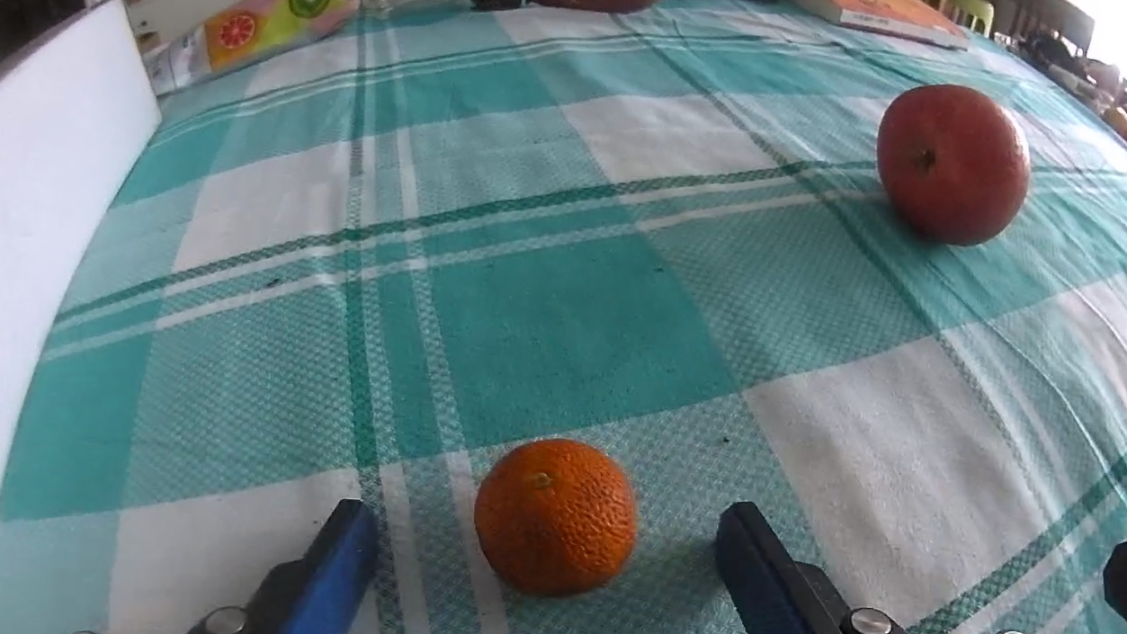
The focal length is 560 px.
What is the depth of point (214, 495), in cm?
12.5
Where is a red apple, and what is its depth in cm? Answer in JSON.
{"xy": [952, 159], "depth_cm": 15.3}
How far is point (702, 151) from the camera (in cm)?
22.1
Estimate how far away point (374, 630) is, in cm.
10.6
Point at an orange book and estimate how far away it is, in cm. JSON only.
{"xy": [872, 5], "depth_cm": 38.3}
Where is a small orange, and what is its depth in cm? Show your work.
Pixel: (552, 508)
Edge pixels: (474, 517), (636, 517)
Size in pixels = 636 − 474 = 162 px
Real size ≈ 3.1 cm
Distance from the camera = focal length × real size / size in pixels = 560 × 3.1 / 162 = 10.7 cm
